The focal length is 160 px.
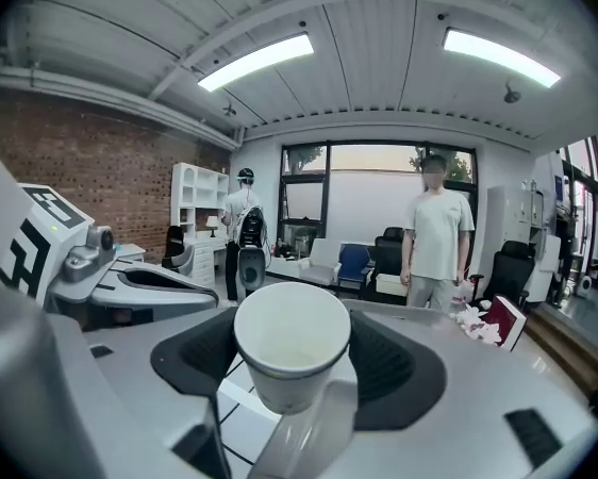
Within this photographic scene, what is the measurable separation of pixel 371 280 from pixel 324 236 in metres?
1.206

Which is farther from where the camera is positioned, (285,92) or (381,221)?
(381,221)

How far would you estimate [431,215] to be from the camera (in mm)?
966

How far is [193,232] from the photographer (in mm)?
2274

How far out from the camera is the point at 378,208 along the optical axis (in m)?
2.430

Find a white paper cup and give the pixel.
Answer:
[292, 336]

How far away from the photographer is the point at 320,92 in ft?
5.412

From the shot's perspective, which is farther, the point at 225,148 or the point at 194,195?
the point at 225,148

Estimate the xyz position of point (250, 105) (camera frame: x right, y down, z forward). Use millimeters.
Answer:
(-751, -2077, 1979)

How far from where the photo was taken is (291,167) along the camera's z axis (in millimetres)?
2962

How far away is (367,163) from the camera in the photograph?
2421 millimetres

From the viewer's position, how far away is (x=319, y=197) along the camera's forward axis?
110.58 inches

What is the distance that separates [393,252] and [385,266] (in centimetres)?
18.3

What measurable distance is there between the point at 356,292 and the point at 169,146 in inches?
146.64

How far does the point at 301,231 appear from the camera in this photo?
301.6 centimetres

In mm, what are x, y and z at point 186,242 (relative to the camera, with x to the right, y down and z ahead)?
(-1588, 50, 1995)

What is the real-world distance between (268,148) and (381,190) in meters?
2.169
